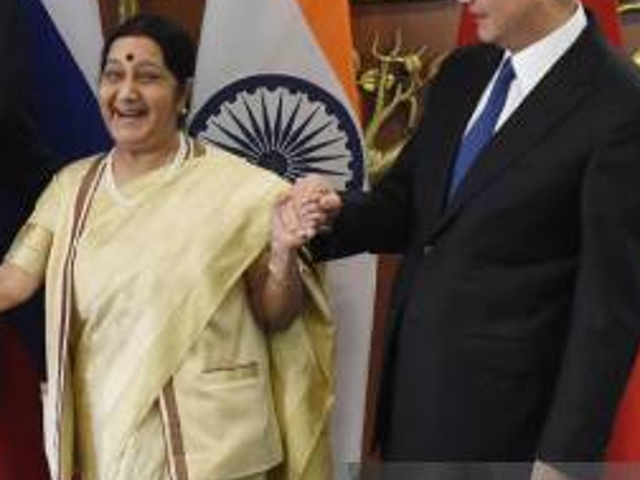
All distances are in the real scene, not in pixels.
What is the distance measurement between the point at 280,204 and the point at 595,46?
499mm

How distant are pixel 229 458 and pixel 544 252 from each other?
56 cm

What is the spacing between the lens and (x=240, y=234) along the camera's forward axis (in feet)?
9.56

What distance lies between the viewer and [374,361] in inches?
161

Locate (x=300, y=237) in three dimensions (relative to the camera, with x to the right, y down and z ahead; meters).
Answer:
(-0.03, 0.00, 2.79)

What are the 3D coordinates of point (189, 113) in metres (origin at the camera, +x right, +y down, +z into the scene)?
(-0.24, -0.24, 3.62)

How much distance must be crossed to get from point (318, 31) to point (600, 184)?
0.96m

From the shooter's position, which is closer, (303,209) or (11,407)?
(303,209)

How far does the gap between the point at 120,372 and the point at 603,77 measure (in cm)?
83

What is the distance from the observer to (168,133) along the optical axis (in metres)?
2.97

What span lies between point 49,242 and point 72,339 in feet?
0.53

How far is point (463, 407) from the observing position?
110 inches

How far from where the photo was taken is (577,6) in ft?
9.36

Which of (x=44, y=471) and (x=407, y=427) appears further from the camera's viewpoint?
(x=44, y=471)

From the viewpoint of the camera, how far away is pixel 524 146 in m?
2.76

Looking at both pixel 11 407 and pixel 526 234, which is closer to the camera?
pixel 526 234

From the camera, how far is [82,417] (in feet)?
9.87

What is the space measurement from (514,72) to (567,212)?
242mm

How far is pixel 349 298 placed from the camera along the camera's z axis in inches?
141

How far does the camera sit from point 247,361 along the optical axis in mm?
2939

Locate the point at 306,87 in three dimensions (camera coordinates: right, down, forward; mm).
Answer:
(-26, -273, 3503)
